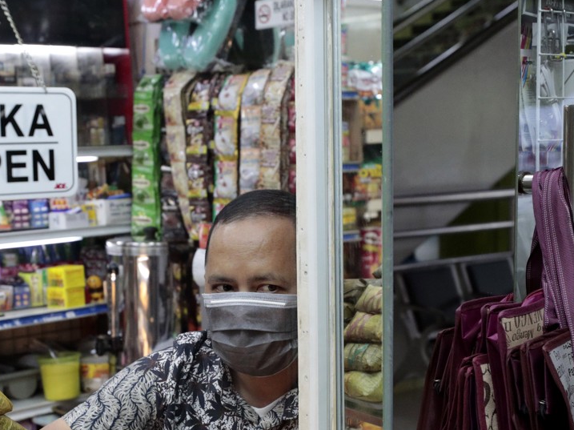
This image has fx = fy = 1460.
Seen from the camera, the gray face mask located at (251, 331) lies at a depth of 1.93 m.
